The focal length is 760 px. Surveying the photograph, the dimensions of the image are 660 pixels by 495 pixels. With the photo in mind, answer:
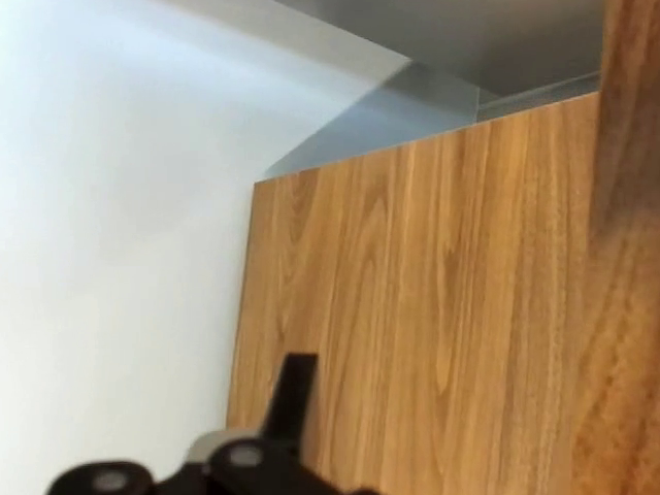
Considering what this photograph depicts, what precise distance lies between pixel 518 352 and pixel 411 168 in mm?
190

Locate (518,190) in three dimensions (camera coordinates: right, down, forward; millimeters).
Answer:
(128, -39, 508)

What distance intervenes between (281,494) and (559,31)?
0.743 m

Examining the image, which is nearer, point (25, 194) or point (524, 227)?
point (524, 227)

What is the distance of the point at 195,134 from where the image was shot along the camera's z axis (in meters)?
0.812

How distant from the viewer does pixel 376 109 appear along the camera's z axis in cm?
94.0

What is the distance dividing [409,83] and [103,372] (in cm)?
51.2

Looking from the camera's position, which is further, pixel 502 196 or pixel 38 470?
pixel 38 470

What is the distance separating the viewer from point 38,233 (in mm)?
724

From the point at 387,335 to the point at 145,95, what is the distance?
0.370 metres

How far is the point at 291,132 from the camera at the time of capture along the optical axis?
875mm

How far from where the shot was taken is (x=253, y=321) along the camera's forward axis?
0.789 meters

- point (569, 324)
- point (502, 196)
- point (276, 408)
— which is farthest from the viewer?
point (502, 196)

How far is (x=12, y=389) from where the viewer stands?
27.72 inches

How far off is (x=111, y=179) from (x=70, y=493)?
2.264 ft

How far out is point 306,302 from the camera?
2.329 ft

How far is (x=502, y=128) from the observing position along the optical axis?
0.532 m

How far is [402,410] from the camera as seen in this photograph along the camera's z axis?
57.0cm

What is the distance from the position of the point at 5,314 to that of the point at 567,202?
20.06 inches

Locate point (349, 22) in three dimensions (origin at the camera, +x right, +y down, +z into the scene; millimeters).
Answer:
(21, -233, 800)

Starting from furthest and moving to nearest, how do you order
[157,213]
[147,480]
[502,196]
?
1. [157,213]
2. [502,196]
3. [147,480]

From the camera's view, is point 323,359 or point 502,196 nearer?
point 502,196

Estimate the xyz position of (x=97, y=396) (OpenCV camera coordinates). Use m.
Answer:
(-0.226, 0.146, 0.744)
